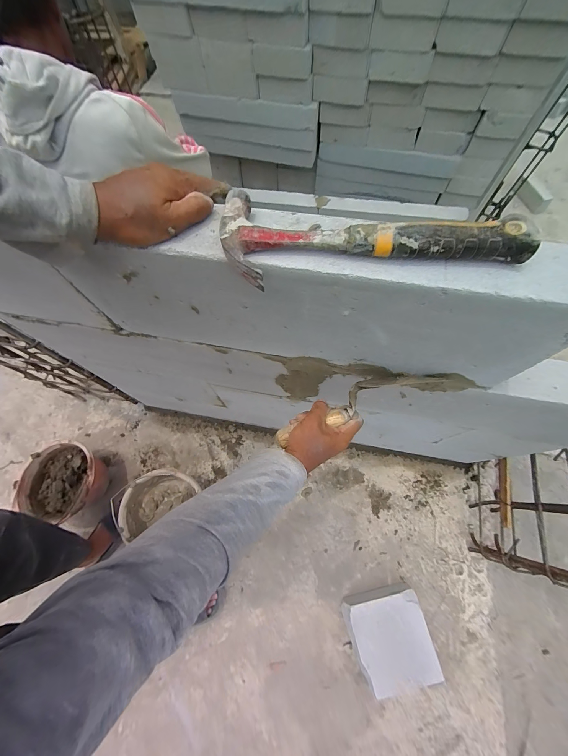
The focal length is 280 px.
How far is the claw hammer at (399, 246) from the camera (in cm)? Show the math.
Edges: (218, 229), (528, 260)
Real span parallel to the image plane ≈ 28.5 cm
Span in pixels = sqrt((528 - 218)^2 + (260 - 229)^2) = 312 px
Depth = focal length * real span / span in pixels = 280 * 28.5 / 312 = 25.6 cm
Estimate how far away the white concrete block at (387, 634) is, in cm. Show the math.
Edges: (373, 589), (408, 692)
Real span parallel to the image plane ≈ 30.3 cm
Span in pixels = sqrt((408 - 373)^2 + (692 - 589)^2) = 109 px
Depth = focal length * real span / span in pixels = 280 * 30.3 / 109 = 77.8 cm
